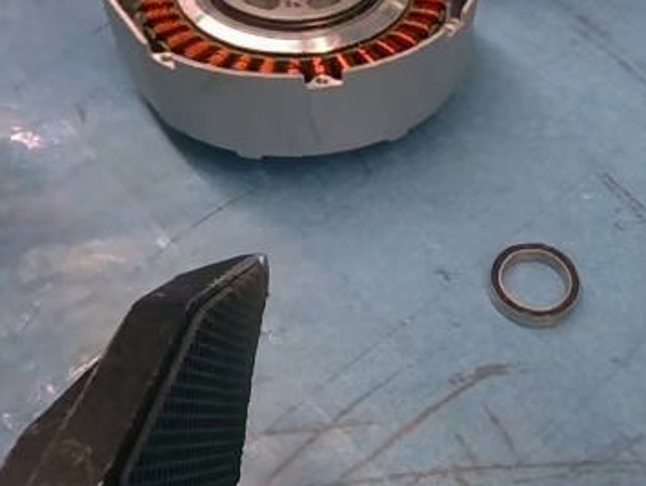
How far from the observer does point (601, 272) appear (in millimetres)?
161

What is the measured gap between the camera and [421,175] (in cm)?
18.0

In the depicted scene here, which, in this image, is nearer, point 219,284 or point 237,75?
point 219,284

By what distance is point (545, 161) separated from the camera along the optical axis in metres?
0.182

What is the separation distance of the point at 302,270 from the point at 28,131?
0.280ft

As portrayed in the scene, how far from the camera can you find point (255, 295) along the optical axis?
10.1 cm

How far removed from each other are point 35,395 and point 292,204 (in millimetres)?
68

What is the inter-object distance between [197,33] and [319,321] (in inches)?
3.02

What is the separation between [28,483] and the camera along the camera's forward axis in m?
0.065

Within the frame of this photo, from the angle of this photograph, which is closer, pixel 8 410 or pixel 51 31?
pixel 8 410

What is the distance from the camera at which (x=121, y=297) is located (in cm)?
16.3

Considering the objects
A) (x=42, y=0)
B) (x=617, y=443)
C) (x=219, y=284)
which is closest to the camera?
(x=219, y=284)

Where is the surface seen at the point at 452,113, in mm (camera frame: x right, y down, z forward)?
(35, -35, 193)

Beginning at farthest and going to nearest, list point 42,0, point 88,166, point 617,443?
point 42,0 > point 88,166 > point 617,443

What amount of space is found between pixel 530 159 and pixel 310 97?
62 mm

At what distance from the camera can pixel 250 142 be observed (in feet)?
0.570

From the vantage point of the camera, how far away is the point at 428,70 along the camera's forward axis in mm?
168

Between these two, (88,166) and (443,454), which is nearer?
(443,454)

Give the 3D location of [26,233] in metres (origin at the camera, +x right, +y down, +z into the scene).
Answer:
(-0.068, -0.002, 0.175)

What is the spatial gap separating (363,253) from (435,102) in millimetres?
44

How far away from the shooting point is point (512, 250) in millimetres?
161

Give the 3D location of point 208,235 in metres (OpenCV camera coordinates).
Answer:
(-0.026, -0.002, 0.172)

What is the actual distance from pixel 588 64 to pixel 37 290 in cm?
15.8
